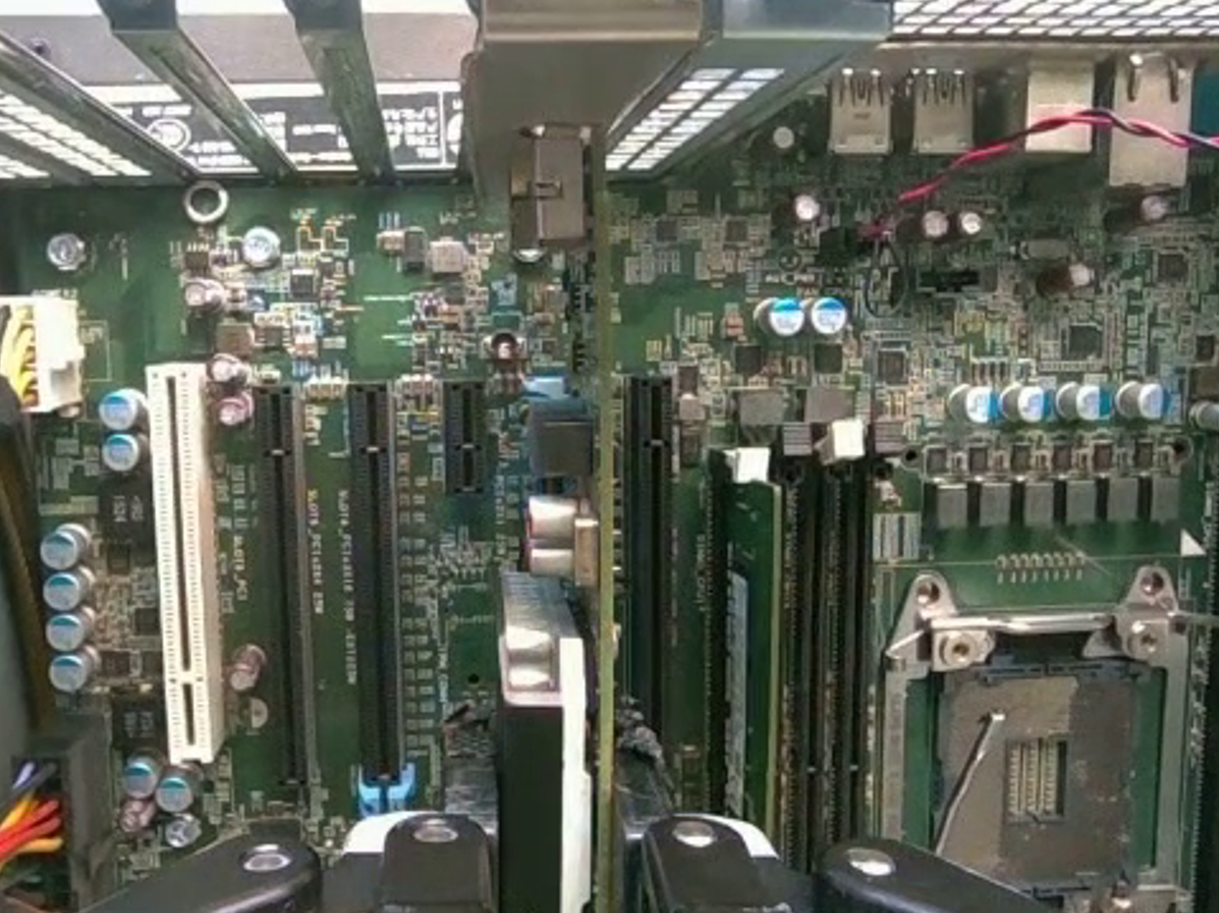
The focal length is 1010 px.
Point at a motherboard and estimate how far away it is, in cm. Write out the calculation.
Location: (925, 433)
Opposite edges: (39, 460), (1215, 543)
Apparent size = sqrt((1215 - 39)**2 + (543 - 460)**2) = 1179 px
Actual size ~ 27.6 cm
Depth = focal length * actual size / apparent size = 1010 * 27.6 / 1179 = 23.6 cm
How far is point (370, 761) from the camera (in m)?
0.229
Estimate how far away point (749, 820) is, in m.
0.215
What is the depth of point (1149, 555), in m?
0.238
